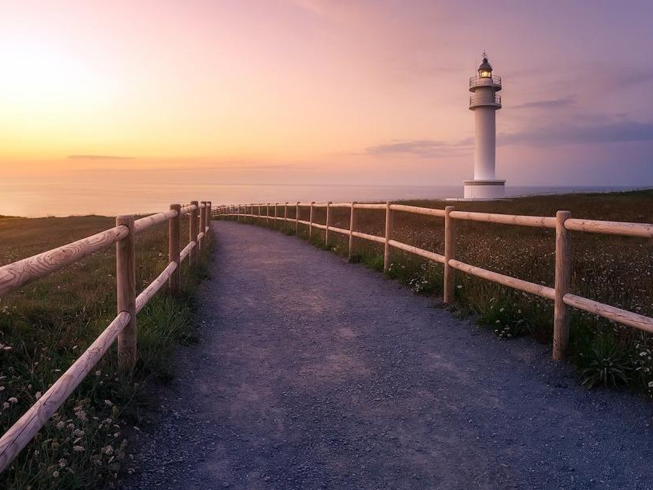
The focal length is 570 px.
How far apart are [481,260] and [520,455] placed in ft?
17.3

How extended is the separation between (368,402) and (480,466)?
1323 mm

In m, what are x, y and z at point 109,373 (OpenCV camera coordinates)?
(-1.68, 1.01, 4.73)

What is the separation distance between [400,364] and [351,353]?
630mm

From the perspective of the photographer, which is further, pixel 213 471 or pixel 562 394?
pixel 562 394

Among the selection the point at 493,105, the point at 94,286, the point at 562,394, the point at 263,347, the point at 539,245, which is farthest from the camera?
the point at 493,105

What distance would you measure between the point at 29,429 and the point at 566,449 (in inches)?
128

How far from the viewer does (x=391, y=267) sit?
34.9 ft

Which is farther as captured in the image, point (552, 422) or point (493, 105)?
point (493, 105)

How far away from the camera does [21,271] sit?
9.82 feet

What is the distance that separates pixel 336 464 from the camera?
150 inches

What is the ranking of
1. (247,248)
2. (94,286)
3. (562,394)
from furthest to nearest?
(247,248), (94,286), (562,394)

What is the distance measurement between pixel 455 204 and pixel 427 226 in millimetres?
22023

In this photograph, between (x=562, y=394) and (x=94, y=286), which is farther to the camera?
(x=94, y=286)

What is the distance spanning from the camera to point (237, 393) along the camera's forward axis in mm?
5099

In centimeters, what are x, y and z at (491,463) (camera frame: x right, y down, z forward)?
(110, 145, 372)

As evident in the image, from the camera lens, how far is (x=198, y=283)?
9965 mm

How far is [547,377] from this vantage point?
5.05 m

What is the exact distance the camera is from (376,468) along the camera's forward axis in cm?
372

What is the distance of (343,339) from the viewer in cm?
673

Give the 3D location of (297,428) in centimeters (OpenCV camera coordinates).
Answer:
(-21, 138, 438)

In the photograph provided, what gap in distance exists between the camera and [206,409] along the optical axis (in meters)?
4.74

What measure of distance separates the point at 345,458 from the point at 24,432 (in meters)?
1.92
